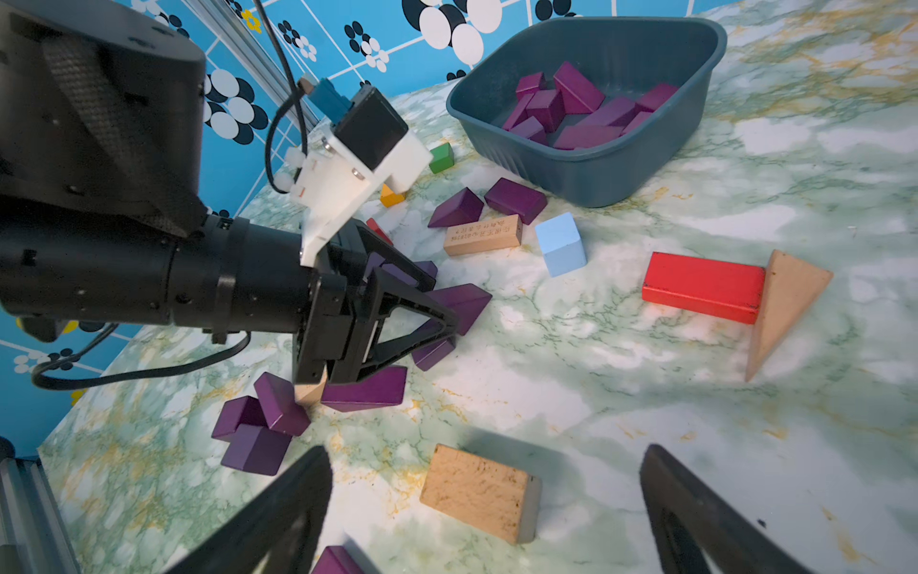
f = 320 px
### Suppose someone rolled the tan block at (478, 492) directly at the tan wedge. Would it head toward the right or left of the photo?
right

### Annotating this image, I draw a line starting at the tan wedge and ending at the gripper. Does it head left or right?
left

